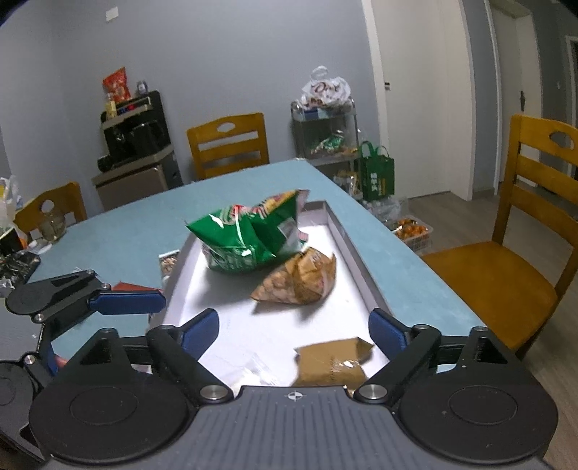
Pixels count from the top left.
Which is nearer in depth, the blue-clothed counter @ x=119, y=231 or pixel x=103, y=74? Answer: the blue-clothed counter @ x=119, y=231
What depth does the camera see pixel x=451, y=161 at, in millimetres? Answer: 2110 mm
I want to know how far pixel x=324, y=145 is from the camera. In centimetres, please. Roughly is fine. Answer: 150 cm
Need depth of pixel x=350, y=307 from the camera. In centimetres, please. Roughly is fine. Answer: 24 cm
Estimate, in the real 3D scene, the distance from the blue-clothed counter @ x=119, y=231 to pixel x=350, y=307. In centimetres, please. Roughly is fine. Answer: 56 cm
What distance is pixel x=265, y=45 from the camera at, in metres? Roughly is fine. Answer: 1.28 m
